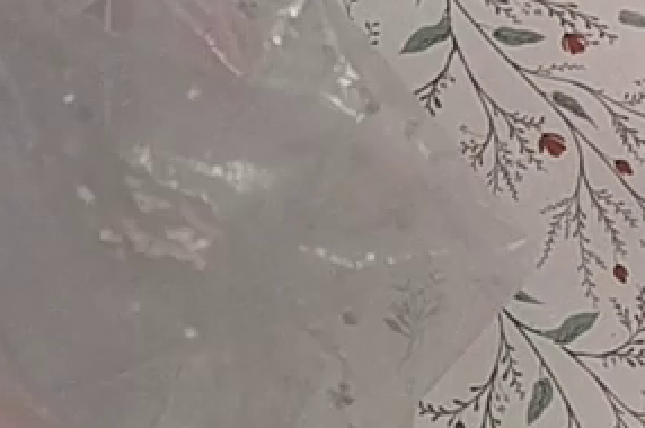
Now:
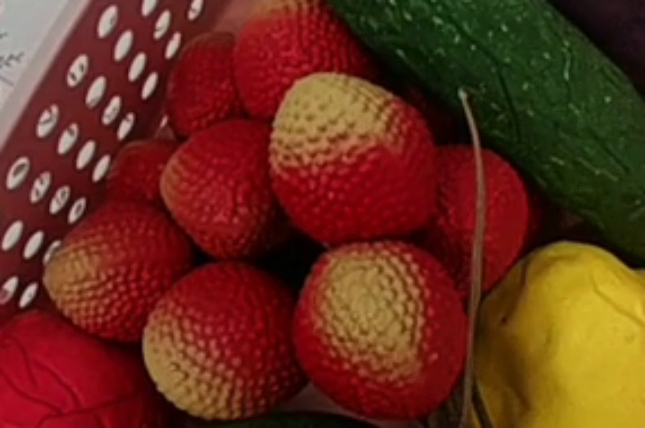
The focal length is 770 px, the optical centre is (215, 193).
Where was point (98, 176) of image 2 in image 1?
out of view
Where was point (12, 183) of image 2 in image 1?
out of view
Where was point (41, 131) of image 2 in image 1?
out of view
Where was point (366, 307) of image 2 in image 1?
out of view
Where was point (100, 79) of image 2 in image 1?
out of view
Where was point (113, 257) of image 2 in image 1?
out of view
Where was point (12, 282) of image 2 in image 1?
out of view
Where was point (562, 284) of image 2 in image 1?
out of view
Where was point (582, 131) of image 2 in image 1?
out of view
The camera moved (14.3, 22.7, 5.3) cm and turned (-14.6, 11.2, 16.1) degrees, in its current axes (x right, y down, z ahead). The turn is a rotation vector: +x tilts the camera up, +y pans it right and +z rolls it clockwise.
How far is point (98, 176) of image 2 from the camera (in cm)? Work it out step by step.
Same point in image 1: out of view, so can't triangulate
Estimated depth ≈ 22.9 cm
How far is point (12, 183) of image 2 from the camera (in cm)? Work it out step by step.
Same point in image 1: out of view, so can't triangulate
Estimated depth ≈ 18.5 cm
